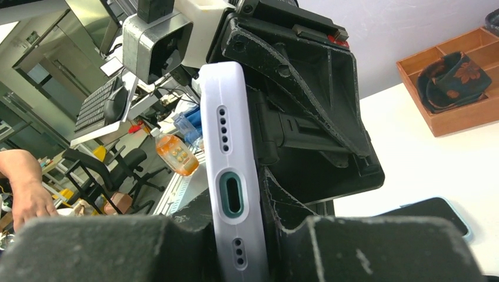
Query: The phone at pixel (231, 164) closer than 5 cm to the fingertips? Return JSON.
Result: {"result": false}
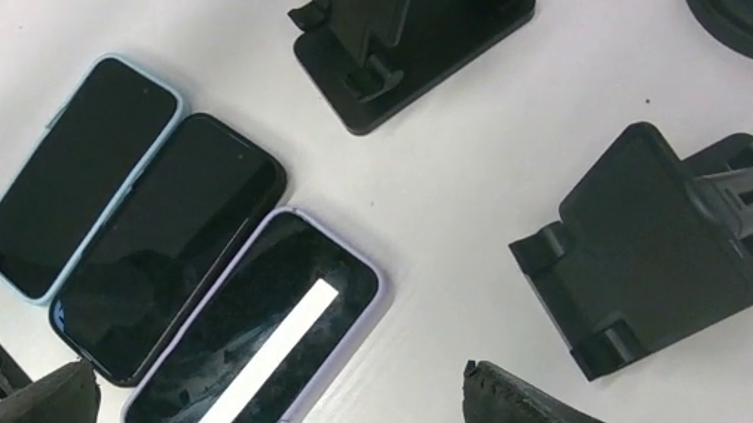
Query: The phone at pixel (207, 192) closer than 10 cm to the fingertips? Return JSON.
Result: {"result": false}
